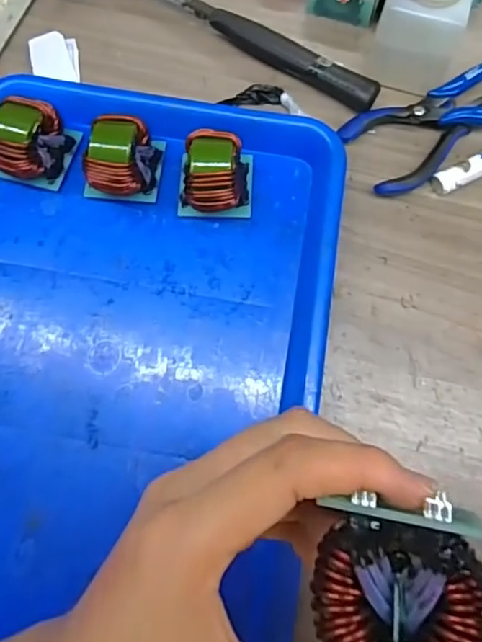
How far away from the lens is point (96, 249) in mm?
362

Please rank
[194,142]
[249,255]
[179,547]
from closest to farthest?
[179,547] < [194,142] < [249,255]

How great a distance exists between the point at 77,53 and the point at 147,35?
0.177 ft

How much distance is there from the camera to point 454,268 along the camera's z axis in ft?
1.157

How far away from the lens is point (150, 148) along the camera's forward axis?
0.348 metres

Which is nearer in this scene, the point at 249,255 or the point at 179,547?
the point at 179,547

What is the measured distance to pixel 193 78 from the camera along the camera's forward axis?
1.265 ft

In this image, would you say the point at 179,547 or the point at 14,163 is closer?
the point at 179,547

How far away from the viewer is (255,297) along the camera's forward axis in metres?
0.351

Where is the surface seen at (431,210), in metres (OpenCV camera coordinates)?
(0.127, -0.074, 0.359)

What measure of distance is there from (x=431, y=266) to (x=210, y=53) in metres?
0.223

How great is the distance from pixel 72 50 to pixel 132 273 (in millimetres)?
179

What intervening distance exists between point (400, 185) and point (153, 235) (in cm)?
16.3

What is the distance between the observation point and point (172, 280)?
35.5cm

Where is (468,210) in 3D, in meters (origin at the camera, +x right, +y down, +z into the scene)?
(0.152, -0.074, 0.359)

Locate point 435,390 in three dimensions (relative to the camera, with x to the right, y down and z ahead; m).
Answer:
(0.114, 0.036, 0.343)

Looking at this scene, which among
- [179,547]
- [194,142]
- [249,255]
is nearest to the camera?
[179,547]

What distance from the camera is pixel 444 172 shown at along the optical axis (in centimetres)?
34.9

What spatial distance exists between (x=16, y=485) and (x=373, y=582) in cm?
22.9

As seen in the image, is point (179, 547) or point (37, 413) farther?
point (37, 413)

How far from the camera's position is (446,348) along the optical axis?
0.345m

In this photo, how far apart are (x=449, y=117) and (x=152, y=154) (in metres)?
0.202

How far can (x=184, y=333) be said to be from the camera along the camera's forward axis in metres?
0.350
